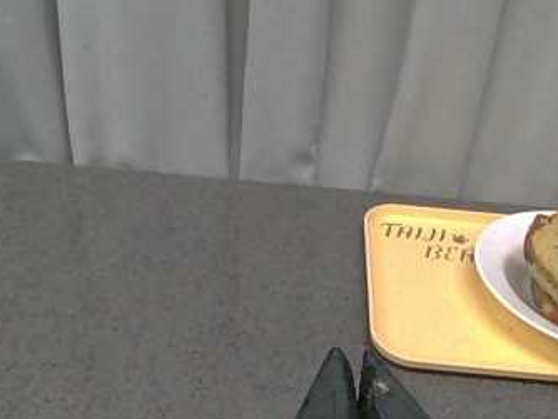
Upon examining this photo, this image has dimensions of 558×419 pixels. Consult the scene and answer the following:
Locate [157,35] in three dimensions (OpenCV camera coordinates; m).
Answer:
(-0.118, -0.169, 0.662)

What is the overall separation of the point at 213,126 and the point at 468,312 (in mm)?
326

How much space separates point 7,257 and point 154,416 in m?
0.238

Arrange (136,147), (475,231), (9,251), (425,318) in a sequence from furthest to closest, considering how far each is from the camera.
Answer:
(136,147)
(475,231)
(9,251)
(425,318)

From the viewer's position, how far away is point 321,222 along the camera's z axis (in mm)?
674

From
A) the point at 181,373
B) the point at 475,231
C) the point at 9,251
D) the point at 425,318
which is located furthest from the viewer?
the point at 475,231

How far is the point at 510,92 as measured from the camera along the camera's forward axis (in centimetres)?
67.3

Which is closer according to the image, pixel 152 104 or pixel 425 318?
pixel 425 318

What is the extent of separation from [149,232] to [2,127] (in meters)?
0.234

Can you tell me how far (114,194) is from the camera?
2.293ft

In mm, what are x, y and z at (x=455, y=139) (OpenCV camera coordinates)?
(183, -72, 698)

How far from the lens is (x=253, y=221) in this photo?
2.196ft

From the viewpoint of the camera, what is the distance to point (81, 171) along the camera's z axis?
739mm

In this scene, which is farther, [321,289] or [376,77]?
[376,77]

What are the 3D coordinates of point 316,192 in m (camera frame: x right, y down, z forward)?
(0.041, -0.017, 0.727)

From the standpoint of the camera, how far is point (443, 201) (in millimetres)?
727

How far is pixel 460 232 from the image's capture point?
2.188 feet

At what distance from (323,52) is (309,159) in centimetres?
11.7

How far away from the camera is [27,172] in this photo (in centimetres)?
72.8

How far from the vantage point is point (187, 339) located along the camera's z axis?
50.9 centimetres

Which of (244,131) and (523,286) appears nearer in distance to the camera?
(523,286)

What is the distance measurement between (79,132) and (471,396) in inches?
19.23

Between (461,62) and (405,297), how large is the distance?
0.792 ft
